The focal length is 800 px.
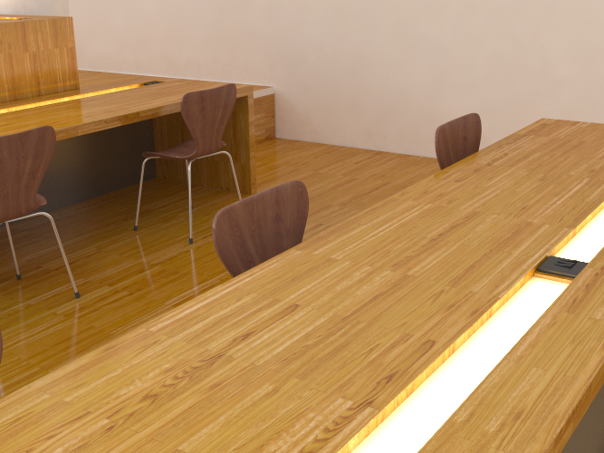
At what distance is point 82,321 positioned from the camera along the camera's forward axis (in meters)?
2.94

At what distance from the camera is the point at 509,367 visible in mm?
1334

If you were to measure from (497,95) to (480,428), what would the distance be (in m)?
3.97

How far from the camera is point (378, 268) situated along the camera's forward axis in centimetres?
176

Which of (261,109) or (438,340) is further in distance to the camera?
(261,109)

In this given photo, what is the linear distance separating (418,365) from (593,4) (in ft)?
12.1

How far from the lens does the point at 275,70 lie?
5733mm

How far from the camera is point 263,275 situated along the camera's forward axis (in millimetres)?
1730

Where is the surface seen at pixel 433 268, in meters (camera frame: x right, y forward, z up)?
(0.29, 1.75, -0.09)

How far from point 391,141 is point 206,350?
4.11 meters

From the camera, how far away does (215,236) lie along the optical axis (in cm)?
186

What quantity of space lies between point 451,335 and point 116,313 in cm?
184

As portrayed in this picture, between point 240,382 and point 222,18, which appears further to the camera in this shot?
point 222,18

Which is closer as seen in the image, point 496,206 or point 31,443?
point 31,443

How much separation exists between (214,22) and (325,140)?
1254 mm

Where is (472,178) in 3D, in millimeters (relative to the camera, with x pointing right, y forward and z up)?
(517, 2446, 145)

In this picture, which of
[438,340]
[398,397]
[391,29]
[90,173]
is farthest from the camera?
[391,29]

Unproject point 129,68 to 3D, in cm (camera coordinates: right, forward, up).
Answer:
(-142, 655, 130)

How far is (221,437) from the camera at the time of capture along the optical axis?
3.79ft

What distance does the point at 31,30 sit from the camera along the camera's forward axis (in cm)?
400

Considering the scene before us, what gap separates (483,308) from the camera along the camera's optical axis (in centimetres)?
156

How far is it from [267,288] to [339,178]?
3.14 m

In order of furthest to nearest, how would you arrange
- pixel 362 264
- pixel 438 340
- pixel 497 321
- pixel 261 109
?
1. pixel 261 109
2. pixel 362 264
3. pixel 497 321
4. pixel 438 340
